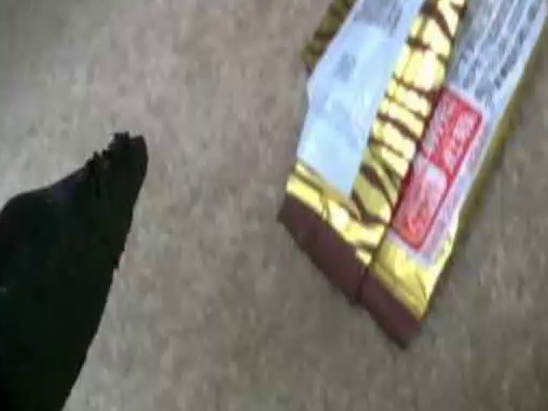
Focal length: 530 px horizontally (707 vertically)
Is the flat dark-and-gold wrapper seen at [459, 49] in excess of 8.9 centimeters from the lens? Yes.
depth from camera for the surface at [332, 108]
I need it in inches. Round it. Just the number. 6
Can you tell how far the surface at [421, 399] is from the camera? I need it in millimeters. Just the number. 134
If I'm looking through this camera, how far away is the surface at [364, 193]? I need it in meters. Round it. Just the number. 0.15
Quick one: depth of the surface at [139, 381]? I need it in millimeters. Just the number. 165
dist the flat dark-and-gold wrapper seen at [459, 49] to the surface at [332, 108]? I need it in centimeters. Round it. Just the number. 4
